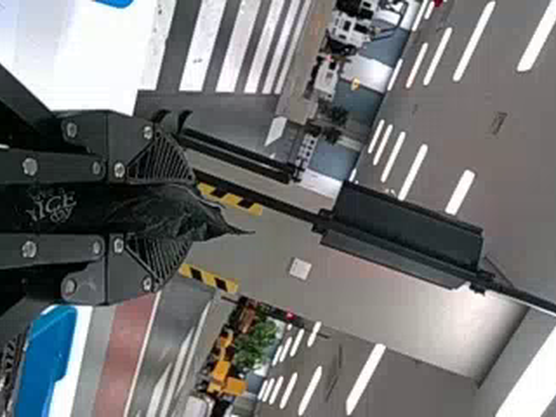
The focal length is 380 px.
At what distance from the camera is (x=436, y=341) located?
2414mm

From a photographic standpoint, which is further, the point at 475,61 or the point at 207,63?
the point at 475,61

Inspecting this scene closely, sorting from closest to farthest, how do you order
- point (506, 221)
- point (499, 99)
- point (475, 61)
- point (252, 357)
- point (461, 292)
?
point (461, 292) < point (506, 221) < point (499, 99) < point (475, 61) < point (252, 357)

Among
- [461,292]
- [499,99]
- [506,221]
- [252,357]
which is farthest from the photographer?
[252,357]

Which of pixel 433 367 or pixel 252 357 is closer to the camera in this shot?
pixel 433 367

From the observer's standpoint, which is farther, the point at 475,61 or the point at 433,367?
the point at 475,61

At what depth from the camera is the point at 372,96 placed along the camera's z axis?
8672mm

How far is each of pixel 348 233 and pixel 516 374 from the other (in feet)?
5.30

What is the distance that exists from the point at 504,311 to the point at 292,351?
4.98 meters

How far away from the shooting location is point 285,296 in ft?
8.16

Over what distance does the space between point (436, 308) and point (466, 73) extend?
4.26 meters

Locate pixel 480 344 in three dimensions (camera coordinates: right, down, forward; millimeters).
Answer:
(1343, 908, 2378)

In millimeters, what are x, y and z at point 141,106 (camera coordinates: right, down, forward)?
(-695, -524, 1994)

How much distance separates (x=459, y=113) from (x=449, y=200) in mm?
1487

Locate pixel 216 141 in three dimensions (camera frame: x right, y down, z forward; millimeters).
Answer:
(-407, -450, 2570)

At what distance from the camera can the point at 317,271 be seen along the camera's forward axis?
2414 mm

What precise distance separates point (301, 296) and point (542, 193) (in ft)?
6.38

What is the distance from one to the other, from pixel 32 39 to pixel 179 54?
6.515 feet

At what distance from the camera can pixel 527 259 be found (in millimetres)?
2537

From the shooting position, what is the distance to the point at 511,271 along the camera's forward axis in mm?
2670

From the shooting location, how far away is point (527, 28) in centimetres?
382.1

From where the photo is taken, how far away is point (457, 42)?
598.8 cm

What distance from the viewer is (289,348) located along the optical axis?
22.221 ft
